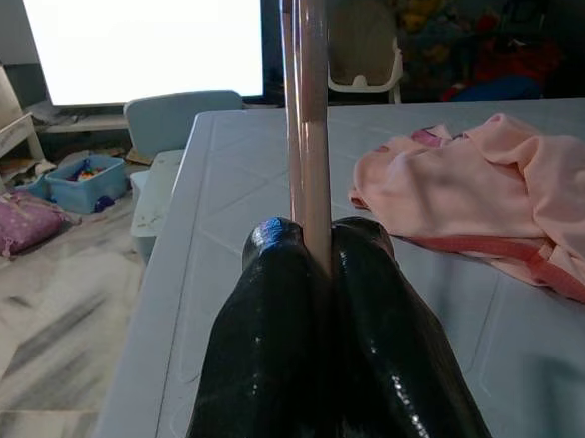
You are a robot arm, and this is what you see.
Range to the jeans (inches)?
jeans not found
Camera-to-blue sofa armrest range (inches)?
no blue sofa armrest visible
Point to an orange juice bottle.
not found
